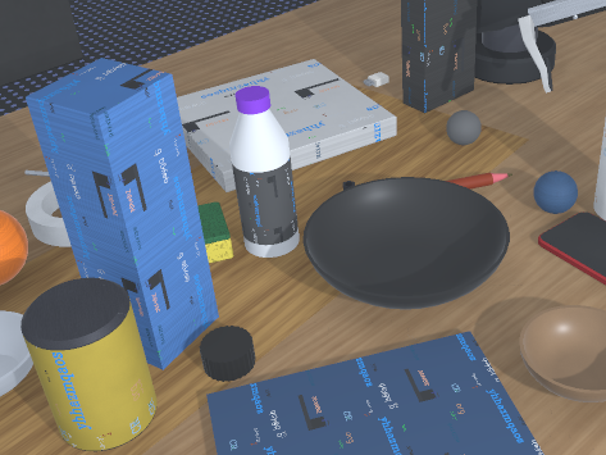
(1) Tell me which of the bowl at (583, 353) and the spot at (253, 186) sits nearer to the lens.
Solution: The bowl at (583, 353) is nearer the lens.
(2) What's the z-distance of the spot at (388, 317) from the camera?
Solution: The depth is 27.5 inches.
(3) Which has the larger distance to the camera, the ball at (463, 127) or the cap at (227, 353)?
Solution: The ball is further.
